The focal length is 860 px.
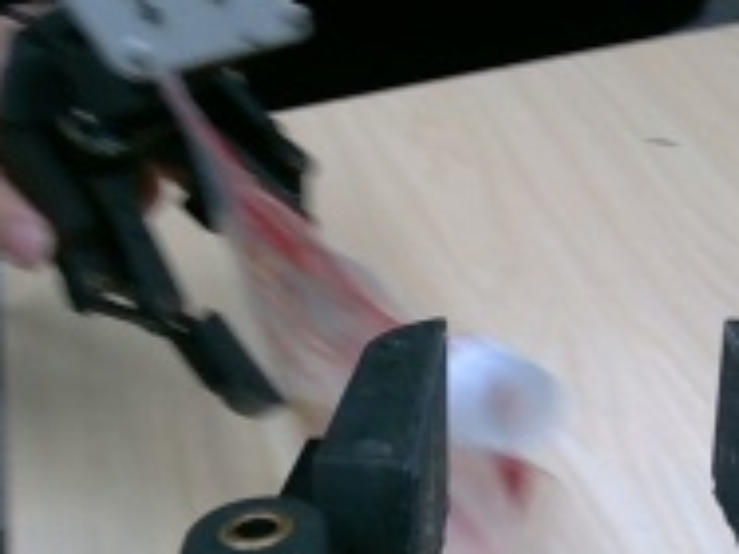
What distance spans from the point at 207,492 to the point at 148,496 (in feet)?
0.079

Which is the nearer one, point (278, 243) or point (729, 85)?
point (278, 243)

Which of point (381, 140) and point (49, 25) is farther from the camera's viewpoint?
point (381, 140)

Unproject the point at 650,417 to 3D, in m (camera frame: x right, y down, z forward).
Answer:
(0.126, 0.063, 0.368)

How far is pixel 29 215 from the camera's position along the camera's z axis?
0.294 metres

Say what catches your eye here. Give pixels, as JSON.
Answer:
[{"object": "blurred pouch", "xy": [488, 405]}]

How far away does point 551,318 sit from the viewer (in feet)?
1.364

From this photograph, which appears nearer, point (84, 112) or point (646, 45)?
point (84, 112)

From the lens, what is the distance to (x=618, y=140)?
1.686ft

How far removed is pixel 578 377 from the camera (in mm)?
387

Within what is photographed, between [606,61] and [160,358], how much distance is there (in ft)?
1.162

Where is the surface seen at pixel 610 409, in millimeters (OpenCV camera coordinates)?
(109, 60, 374)

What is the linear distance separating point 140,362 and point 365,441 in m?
0.361

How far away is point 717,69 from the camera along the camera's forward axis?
563 mm

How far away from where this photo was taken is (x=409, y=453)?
0.075 meters

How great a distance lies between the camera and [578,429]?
0.367 m

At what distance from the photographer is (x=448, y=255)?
1.490ft

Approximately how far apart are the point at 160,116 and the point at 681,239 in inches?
11.14
